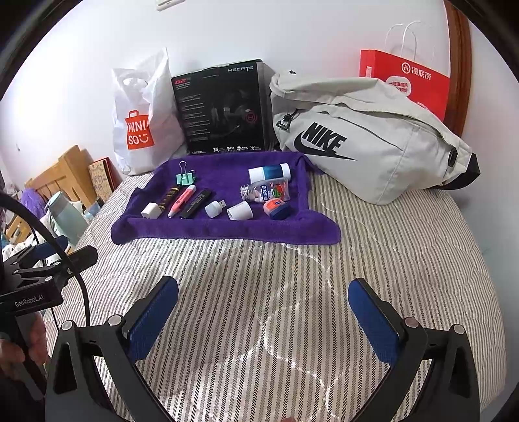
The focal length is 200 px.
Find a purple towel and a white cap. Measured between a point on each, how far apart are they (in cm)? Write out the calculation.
Purple towel: pixel (222, 173), depth ≈ 42.4 cm
White cap: pixel (213, 210), depth ≈ 32.3 cm
Gap in the image plane ≈ 8.7 cm
Depth gap = 42.4 - 32.3 = 10.1 cm
Straight-line distance = √(gap in the image plane² + depth gap²) = √(8.7² + 10.1²) = 13.3 cm
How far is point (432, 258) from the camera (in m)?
0.231
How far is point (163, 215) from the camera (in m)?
0.349
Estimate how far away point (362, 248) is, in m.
0.265
